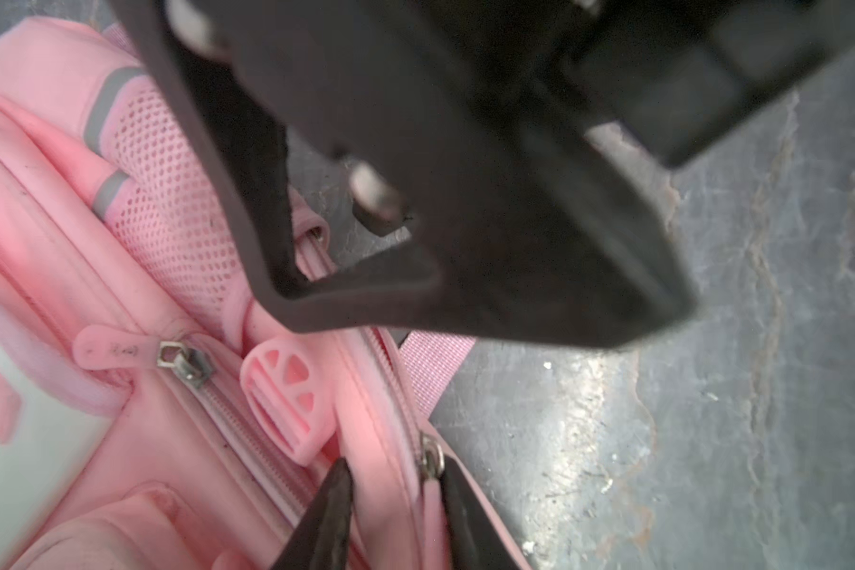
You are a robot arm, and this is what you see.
[request] Is the pointing axis of your fingers within 3 cm of the bag near (150, 426)?
[reply] No
[request] How far does the TCP still need to travel forward to reach the level of the bag near (150, 426)? [centimeters] A rough figure will do. Leave out the unit.
[reply] 2
